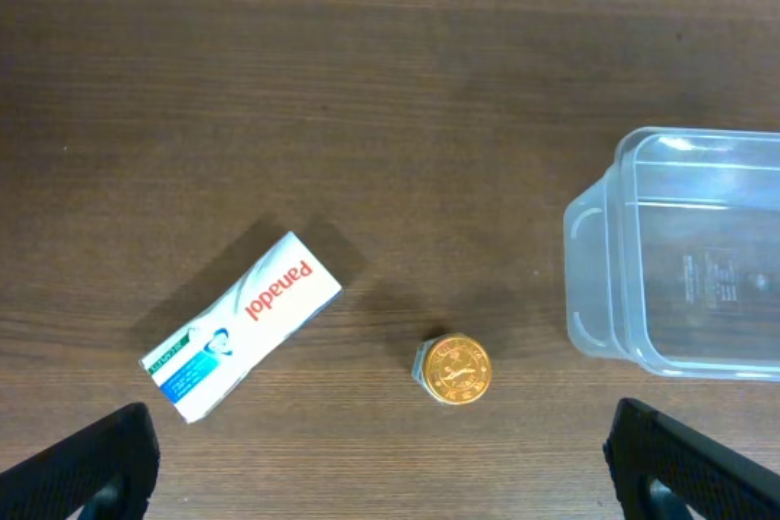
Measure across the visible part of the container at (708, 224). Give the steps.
True span ~ 13.2 cm
Edge pixels: (702, 376), (713, 130)
Span in pixels = sqrt((713 - 702)**2 + (376 - 130)**2) = 246 px
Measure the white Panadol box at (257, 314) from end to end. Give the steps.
True span ~ 11.8 cm
Edge pixels: (166, 393), (318, 262)
Span in pixels = sqrt((318 - 166)**2 + (393 - 262)**2) = 201 px
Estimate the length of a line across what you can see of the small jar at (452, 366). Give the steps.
True span ~ 3.9 cm
Edge pixels: (452, 334), (452, 403)
Span in pixels = 403 - 334 = 69 px
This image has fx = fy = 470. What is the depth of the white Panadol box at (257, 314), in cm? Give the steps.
Distance = focal length * true span / span in pixels = 470 * 11.8 / 201 = 27.6 cm
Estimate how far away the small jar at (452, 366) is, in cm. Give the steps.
Distance = focal length * true span / span in pixels = 470 * 3.9 / 69 = 26.6 cm
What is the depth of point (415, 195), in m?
0.34
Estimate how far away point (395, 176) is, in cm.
34.4
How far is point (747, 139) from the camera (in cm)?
25.7
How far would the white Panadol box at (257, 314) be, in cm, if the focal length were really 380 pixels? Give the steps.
Distance = focal length * true span / span in pixels = 380 * 11.8 / 201 = 22.3 cm
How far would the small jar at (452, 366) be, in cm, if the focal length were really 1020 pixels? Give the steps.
Distance = focal length * true span / span in pixels = 1020 * 3.9 / 69 = 57.7 cm
